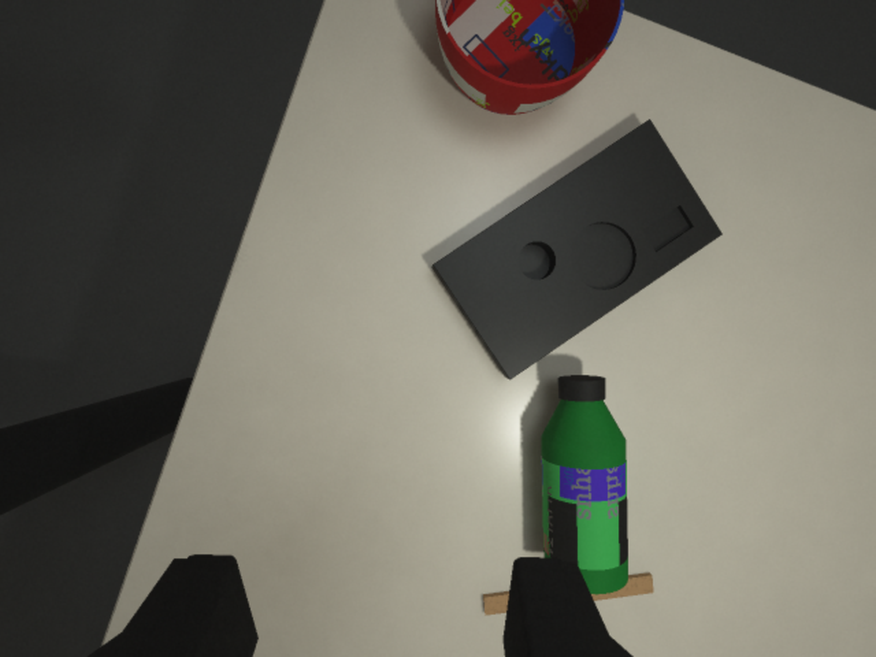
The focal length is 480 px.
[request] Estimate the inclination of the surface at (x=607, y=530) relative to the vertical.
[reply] 79 degrees
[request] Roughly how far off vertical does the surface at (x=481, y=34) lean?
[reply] 90 degrees
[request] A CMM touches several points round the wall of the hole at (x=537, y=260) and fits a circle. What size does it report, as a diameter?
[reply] 2.6 centimeters
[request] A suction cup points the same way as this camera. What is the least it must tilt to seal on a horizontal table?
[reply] 3 degrees
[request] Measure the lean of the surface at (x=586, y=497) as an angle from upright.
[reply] 74 degrees
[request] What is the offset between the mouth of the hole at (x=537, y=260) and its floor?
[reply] 1.5 centimeters
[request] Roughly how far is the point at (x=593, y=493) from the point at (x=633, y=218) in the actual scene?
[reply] 18.1 centimeters
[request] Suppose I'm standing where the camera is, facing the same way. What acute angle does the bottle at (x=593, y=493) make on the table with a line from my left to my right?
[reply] 88 degrees
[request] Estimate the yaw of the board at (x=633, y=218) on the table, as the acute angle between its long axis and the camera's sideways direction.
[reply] 34 degrees
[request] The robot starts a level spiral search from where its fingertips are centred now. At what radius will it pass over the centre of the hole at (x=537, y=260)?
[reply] 12.9 centimeters
